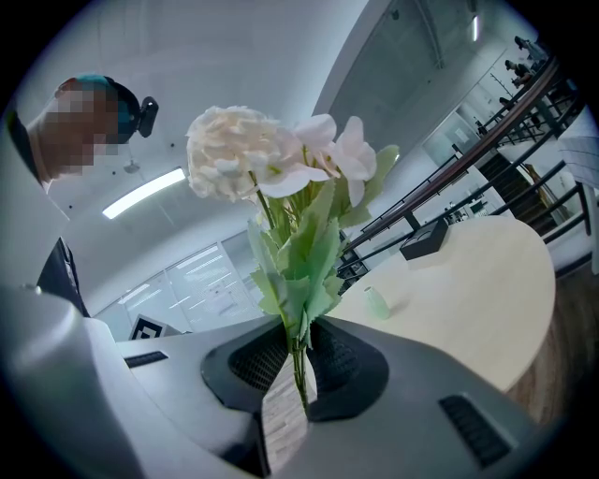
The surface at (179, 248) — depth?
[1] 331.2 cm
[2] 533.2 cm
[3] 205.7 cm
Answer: [3]
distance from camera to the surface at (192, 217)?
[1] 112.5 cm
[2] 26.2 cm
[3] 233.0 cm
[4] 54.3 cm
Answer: [3]
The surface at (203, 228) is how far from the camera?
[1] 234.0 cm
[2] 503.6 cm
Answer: [1]
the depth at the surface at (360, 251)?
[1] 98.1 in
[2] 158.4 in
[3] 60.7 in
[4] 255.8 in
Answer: [4]
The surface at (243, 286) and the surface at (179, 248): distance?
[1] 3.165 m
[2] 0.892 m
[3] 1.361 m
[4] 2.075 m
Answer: [3]
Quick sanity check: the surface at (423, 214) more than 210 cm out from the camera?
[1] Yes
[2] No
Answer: [1]
